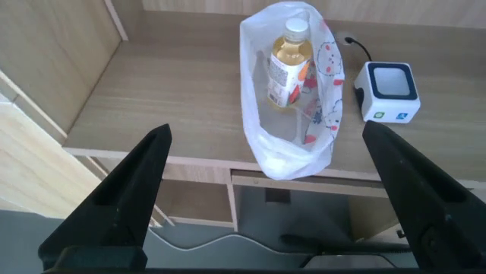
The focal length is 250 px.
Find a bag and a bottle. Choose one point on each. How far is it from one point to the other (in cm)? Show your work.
Bag: at (284, 152), depth ≈ 36.0 cm
Bottle: at (292, 46), depth ≈ 38.9 cm
Gap across the image ≈ 16.5 cm
Depth gap = 38.9 − 36.0 = 2.9 cm
Distance = √(gap across the image² + depth gap²) = √(16.5² + 2.9²) = 16.8 cm
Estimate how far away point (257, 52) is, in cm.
53.1
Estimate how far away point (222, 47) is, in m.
0.60
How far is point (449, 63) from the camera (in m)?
0.58
